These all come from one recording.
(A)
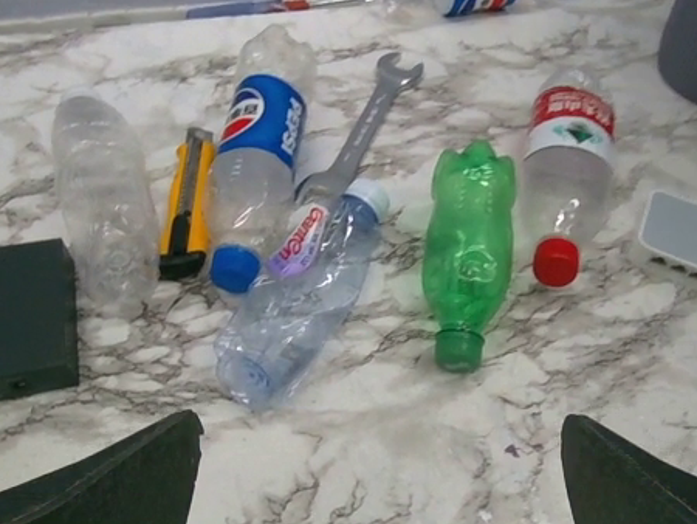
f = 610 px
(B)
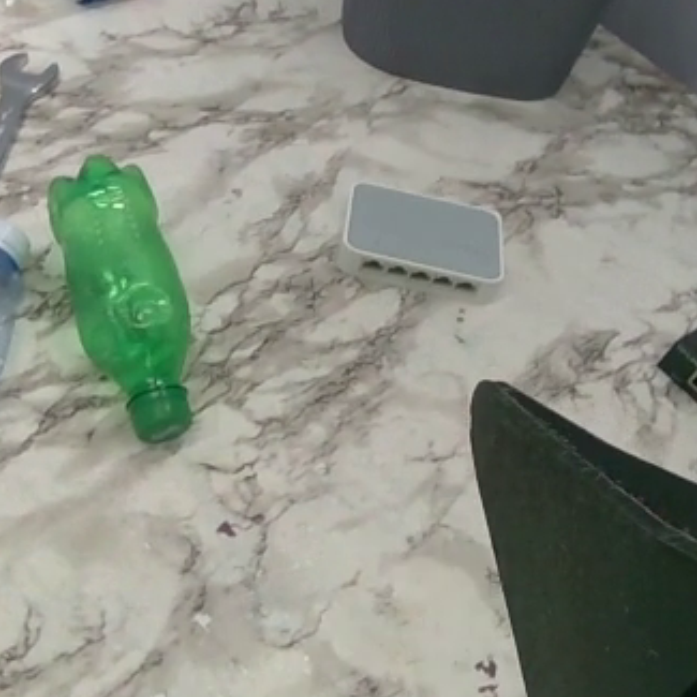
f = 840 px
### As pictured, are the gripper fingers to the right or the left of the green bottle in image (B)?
Right

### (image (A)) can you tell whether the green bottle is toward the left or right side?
Right

